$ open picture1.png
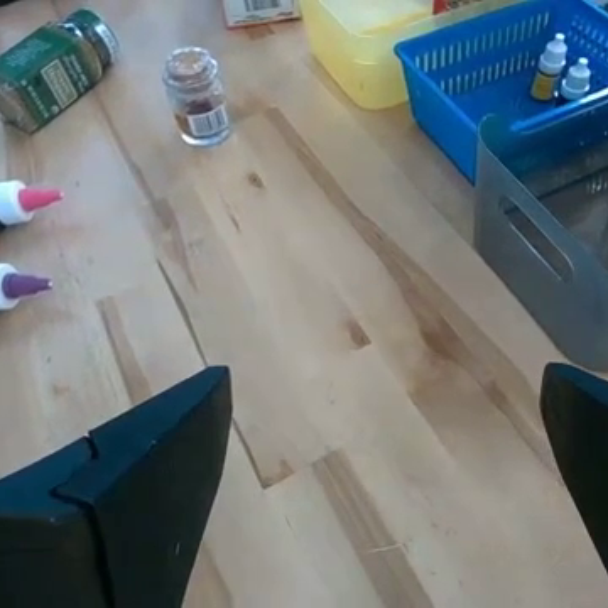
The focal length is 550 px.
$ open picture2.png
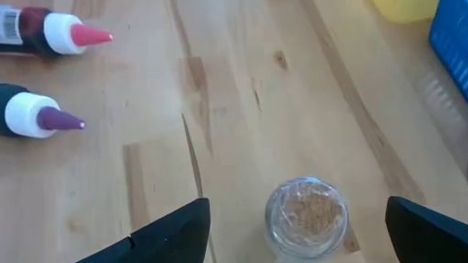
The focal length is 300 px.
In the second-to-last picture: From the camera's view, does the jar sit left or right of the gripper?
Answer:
Left.
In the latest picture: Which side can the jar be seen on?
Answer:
Right.
